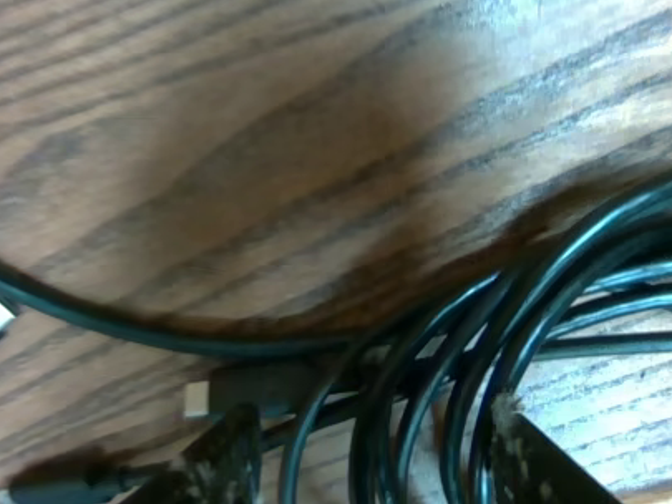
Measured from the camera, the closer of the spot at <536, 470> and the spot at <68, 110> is the spot at <536, 470>.
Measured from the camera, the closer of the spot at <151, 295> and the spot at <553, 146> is the spot at <553, 146>.
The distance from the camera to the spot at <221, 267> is 121 millimeters.
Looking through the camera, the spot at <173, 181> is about 116 millimeters away.
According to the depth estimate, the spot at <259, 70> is 107 millimeters from the camera.
